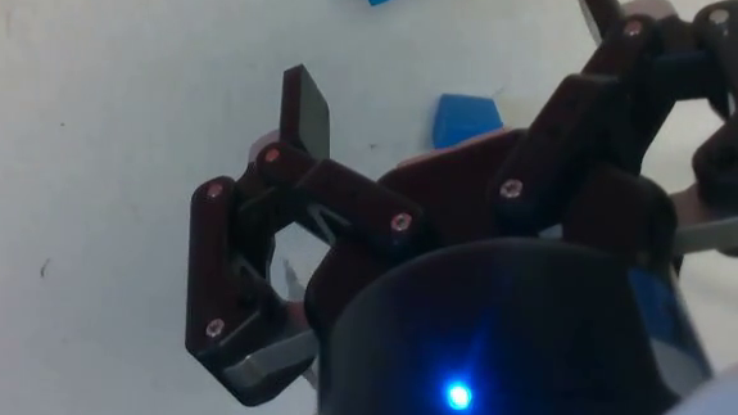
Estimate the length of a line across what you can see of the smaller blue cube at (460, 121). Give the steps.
Physical size ≈ 3.7 cm
Endpoints: (433, 121), (501, 121)
Size in the image = 501 − 433 = 68 px
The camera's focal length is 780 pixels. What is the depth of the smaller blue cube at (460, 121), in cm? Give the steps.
Distance from the camera = focal length × physical size / size in the image = 780 × 3.7 / 68 = 42.4 cm
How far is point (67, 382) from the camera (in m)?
0.565
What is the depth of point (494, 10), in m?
0.402
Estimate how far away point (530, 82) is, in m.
0.428
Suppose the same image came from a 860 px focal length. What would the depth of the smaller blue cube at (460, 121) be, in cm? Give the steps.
Distance from the camera = focal length × physical size / size in the image = 860 × 3.7 / 68 = 46.8 cm
